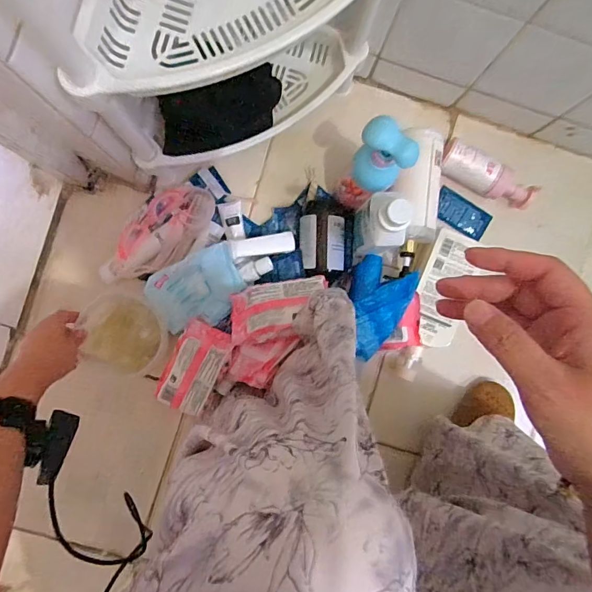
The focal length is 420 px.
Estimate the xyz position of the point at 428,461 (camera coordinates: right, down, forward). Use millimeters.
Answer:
(218, 273, 689)

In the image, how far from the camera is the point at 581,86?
61.1 centimetres

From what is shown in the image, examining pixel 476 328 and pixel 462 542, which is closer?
pixel 476 328

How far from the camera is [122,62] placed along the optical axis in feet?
1.457

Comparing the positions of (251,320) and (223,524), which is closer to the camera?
(223,524)

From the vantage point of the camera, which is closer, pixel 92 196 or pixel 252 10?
pixel 252 10

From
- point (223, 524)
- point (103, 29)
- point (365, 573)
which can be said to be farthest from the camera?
point (103, 29)

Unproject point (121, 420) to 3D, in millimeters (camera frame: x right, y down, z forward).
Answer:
(-304, 217, 724)

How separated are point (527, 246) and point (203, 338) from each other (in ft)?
2.193

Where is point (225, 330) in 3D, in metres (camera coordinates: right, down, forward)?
(-0.116, 0.056, 0.683)

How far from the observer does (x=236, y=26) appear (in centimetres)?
45.9

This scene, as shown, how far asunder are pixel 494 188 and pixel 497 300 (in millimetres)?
531

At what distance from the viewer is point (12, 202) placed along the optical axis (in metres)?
0.701

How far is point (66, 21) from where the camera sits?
381 millimetres

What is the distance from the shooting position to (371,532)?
0.711ft

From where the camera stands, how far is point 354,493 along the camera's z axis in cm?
22.8

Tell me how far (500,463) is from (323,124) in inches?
23.82

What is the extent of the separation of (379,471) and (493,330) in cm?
11.2

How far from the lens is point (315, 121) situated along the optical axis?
2.485 feet

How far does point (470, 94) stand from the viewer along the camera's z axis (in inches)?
27.56

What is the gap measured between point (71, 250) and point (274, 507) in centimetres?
64.9

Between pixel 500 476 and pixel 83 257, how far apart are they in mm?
719

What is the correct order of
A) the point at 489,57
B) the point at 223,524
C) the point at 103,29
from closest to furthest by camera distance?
the point at 223,524 → the point at 103,29 → the point at 489,57
